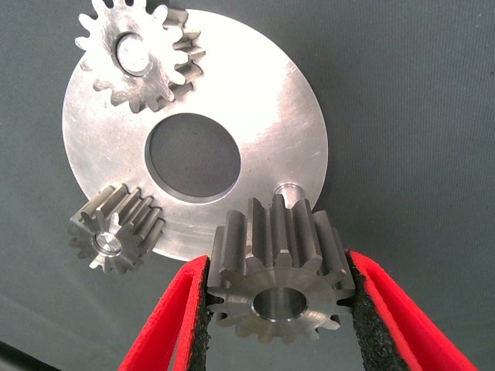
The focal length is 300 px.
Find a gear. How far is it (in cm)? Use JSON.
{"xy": [141, 54], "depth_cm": 10.4}
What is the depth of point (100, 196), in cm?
14.8
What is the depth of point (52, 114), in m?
0.149
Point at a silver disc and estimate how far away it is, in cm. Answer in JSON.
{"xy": [251, 89], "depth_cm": 13.2}
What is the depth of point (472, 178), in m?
0.151
